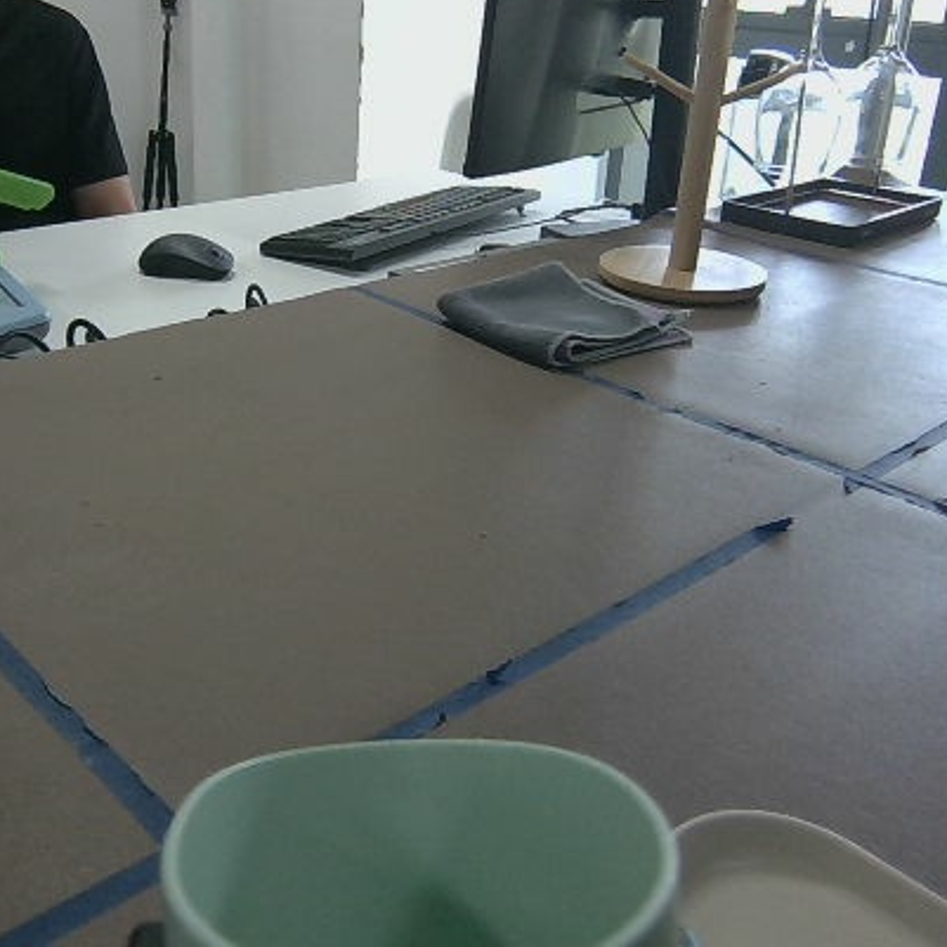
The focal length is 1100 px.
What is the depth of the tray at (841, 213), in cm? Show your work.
Actual size ≈ 22.3 cm
Opposite edges: (721, 212), (938, 212)
Apparent size = 938 - 721 = 217 px
Distance from the camera = focal length × actual size / apparent size = 1100 × 22.3 / 217 = 113.0 cm
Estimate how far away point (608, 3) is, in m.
1.152
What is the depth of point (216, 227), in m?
1.415
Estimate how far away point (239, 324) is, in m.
0.745
